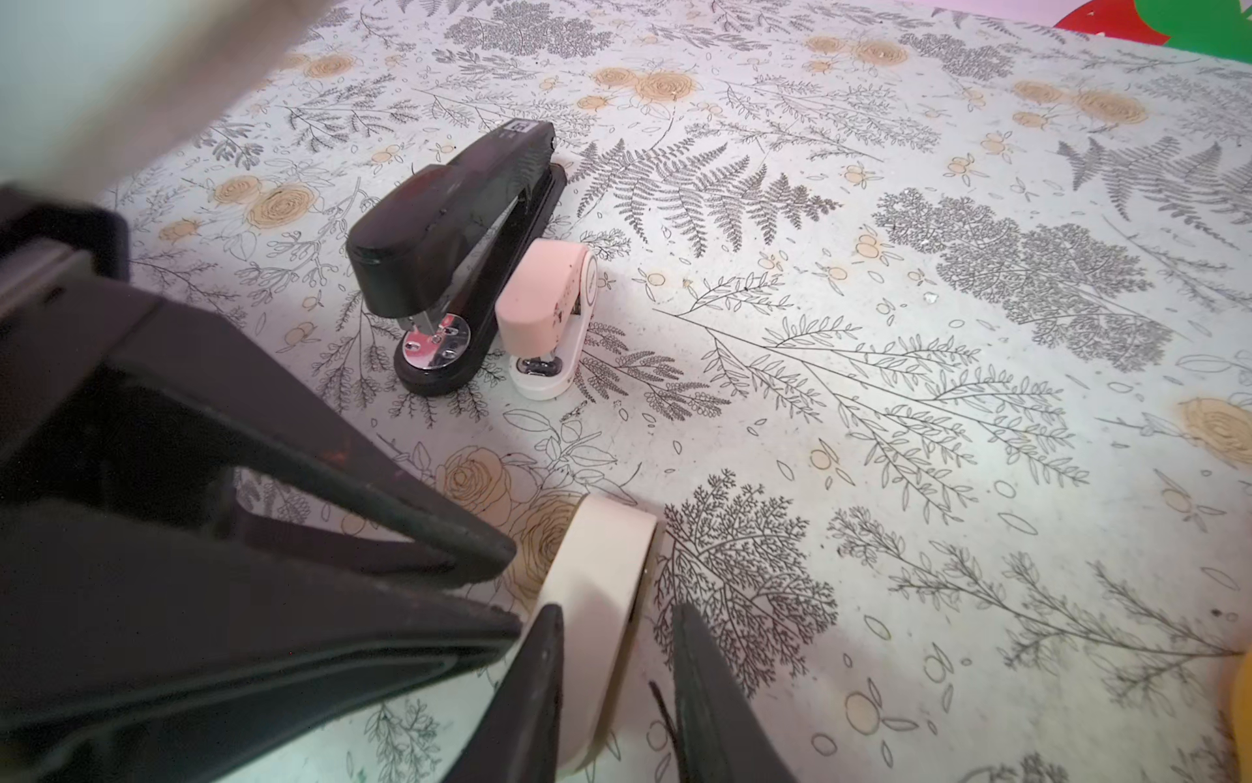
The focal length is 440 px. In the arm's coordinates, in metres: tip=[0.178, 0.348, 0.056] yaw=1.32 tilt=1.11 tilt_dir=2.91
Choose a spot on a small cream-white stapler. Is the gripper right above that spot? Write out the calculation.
Small cream-white stapler: at (610, 563)
Spot straight below the gripper: (615, 639)
Error right in the picture ≈ -0.001 m
Error up in the picture ≈ 0.017 m
Picture right, in the arm's axes = (cos(yaw), sin(yaw)) = (cos(1.32), sin(1.32)) = (0.248, 0.969)
Picture up, in the arm's axes = (-sin(yaw), cos(yaw)) = (-0.969, 0.248)
Move = error right × picture right + error up × picture up = -0.001 × (0.248, 0.969) + 0.017 × (-0.969, 0.248) = (-0.017, 0.003) m
Target = tip + move = (0.178, 0.348) + (-0.017, 0.003) = (0.161, 0.351) m
Length of the move = √((-0.017)² + 0.003²) = 0.017 m
Lined up (within 0.02 m)? 0.017 < 0.02, so yes
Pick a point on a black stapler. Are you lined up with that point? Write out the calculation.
Black stapler: at (447, 258)
Spot straight below the gripper: (615, 639)
Error right in the picture ≈ -0.059 m
Error up in the picture ≈ 0.114 m
Picture right, in the arm's axes = (cos(yaw), sin(yaw)) = (cos(1.32), sin(1.32)) = (0.248, 0.969)
Picture up, in the arm's axes = (-sin(yaw), cos(yaw)) = (-0.969, 0.248)
Move = error right × picture right + error up × picture up = -0.059 × (0.248, 0.969) + 0.114 × (-0.969, 0.248) = (-0.125, -0.029) m
Target = tip + move = (0.178, 0.348) + (-0.125, -0.029) = (0.053, 0.319) m
Length of the move = √((-0.125)² + (-0.029)²) = 0.128 m
Lined up (within 0.02 m)? 0.128 ≥ 0.02, so no
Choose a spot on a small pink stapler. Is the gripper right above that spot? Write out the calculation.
Small pink stapler: at (545, 312)
Spot straight below the gripper: (615, 639)
Error right in the picture ≈ -0.023 m
Error up in the picture ≈ 0.094 m
Picture right, in the arm's axes = (cos(yaw), sin(yaw)) = (cos(1.32), sin(1.32)) = (0.248, 0.969)
Picture up, in the arm's axes = (-sin(yaw), cos(yaw)) = (-0.969, 0.248)
Move = error right × picture right + error up × picture up = -0.023 × (0.248, 0.969) + 0.094 × (-0.969, 0.248) = (-0.097, 0.001) m
Target = tip + move = (0.178, 0.348) + (-0.097, 0.001) = (0.081, 0.349) m
Length of the move = √((-0.097)² + 0.001²) = 0.097 m
Lined up (within 0.02 m)? 0.097 ≥ 0.02, so no
